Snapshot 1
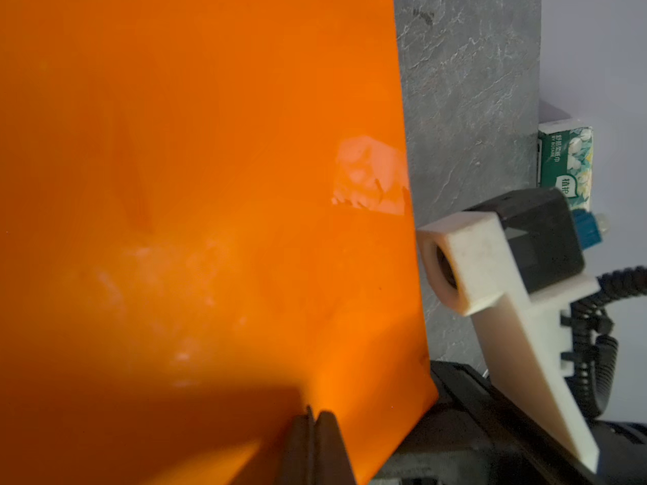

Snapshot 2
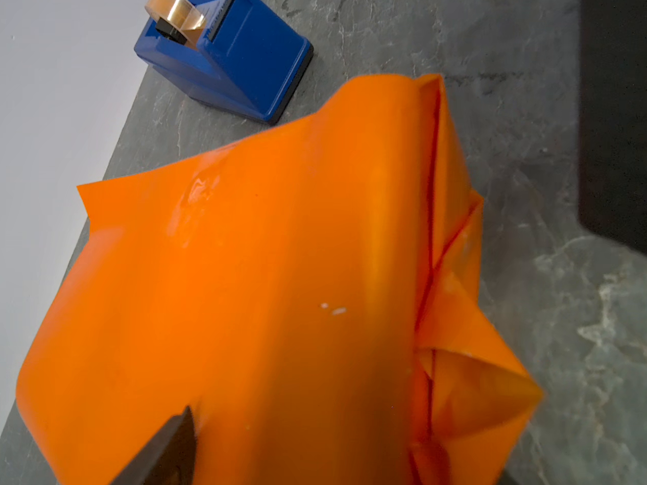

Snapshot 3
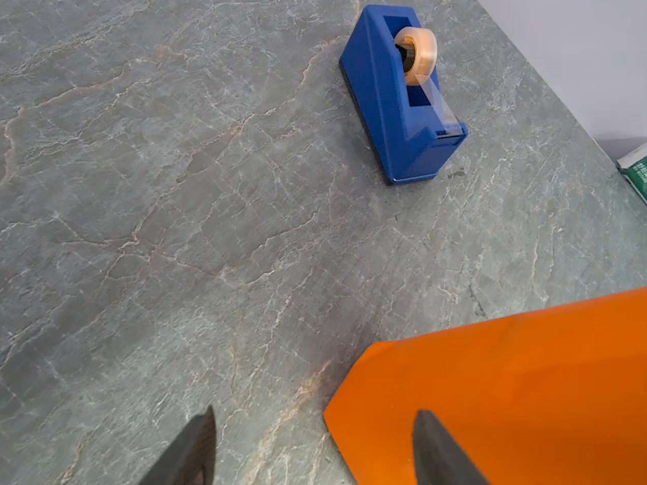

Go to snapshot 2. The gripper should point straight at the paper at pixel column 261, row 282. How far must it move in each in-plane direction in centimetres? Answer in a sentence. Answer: The gripper is lined up with the paper at pixel column 261, row 282 once it moves 1.2 cm to the left and 3.1 cm up.
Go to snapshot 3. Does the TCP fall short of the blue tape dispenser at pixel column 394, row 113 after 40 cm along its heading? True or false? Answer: false
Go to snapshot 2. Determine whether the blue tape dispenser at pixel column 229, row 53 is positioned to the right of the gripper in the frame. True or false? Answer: false
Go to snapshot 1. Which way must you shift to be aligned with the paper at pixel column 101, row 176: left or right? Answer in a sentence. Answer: Compared with the jaws, the paper at pixel column 101, row 176 is off to the left.
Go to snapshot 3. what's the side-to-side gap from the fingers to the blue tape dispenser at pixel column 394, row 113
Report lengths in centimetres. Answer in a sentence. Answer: For the fingers to line up with the blue tape dispenser at pixel column 394, row 113, the hand should shift 8.5 cm to the right.
